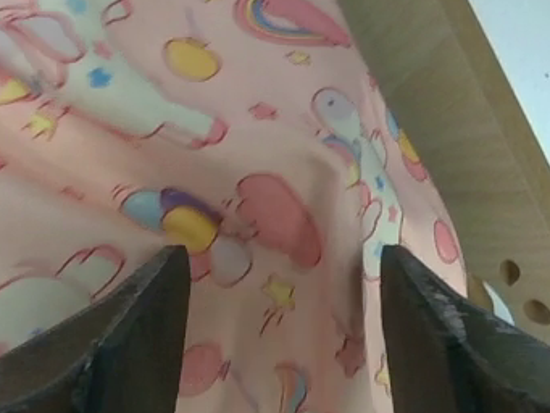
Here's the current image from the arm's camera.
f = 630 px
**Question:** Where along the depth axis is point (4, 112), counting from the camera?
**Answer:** About 6 inches

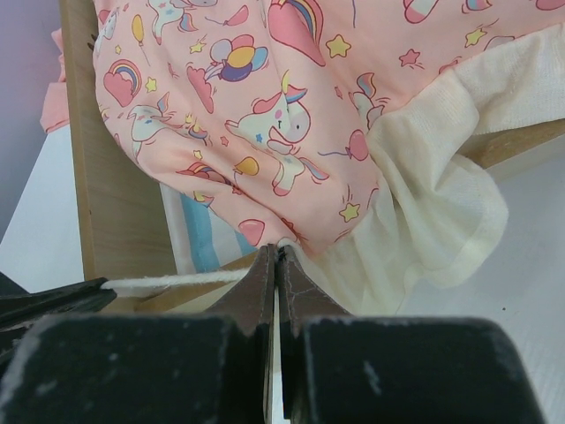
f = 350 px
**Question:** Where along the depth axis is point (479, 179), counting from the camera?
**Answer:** About 6 inches

